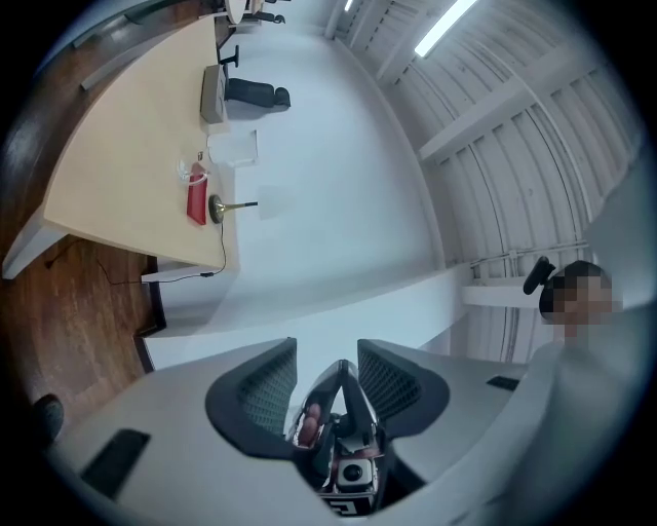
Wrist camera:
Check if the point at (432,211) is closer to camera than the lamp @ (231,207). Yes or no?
no
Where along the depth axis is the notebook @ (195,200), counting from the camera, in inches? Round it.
17 in
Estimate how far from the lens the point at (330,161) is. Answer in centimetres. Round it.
136 cm
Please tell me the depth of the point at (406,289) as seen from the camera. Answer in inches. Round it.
45 in
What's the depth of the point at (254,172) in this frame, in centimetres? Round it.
114 cm
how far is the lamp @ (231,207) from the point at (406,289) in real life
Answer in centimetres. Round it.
128 cm
